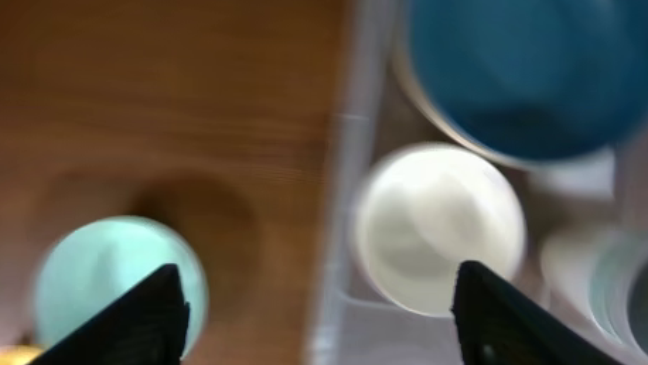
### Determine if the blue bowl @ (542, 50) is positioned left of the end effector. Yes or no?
No

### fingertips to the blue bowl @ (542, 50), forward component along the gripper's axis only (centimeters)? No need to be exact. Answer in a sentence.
To be level with the blue bowl @ (542, 50), the gripper must still advance 29 centimeters.

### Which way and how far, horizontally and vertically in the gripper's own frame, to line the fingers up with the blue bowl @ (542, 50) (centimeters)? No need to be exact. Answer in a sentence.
The sideways and vertical offset from the gripper's axis to the blue bowl @ (542, 50) is 17 centimeters right and 4 centimeters down.

